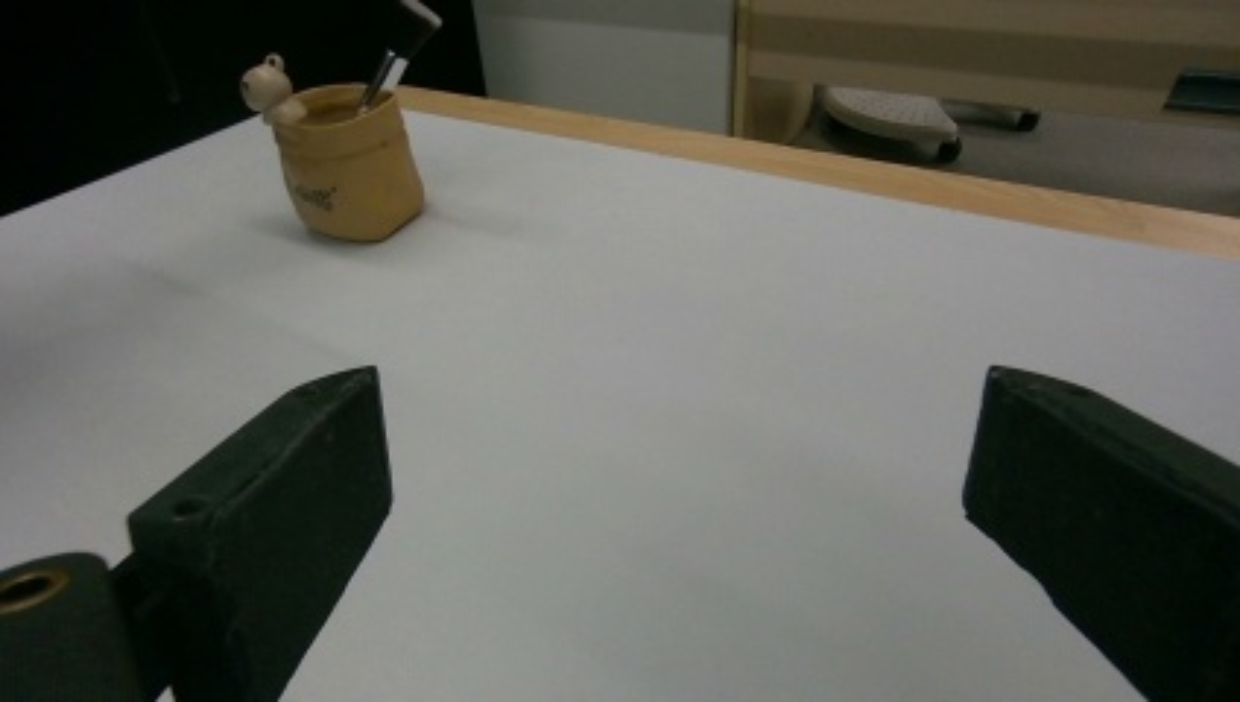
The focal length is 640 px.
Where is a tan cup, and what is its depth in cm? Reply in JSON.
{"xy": [346, 156], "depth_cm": 36.5}
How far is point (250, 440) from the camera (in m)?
0.070
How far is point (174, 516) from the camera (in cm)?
5.7
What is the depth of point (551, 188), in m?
0.442
